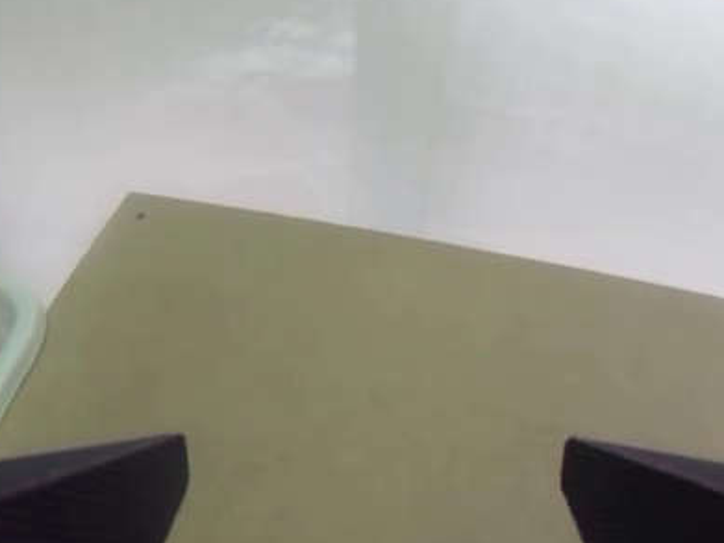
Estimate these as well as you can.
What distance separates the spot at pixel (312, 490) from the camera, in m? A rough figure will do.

The camera is 0.32 m from the spot at pixel (312, 490).

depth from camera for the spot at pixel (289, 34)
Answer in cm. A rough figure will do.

The spot at pixel (289, 34) sits about 50 cm away.

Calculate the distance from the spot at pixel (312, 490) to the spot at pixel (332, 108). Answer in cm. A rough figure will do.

The distance is about 34 cm.

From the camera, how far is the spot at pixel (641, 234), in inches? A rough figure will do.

22 in or so.

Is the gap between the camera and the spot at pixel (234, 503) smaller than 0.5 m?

yes

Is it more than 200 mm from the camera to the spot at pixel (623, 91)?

yes

